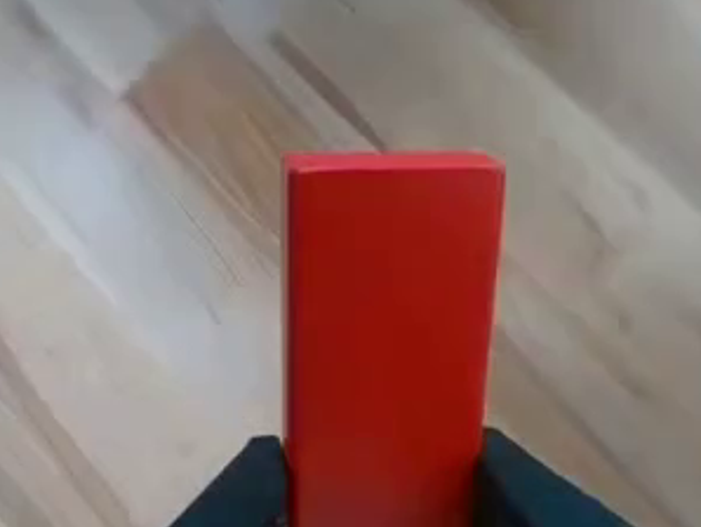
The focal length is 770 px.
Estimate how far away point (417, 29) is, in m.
0.222
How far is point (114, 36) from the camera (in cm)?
24.2
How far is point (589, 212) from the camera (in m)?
0.206
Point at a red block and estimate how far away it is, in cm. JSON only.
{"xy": [391, 215], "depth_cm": 8.6}
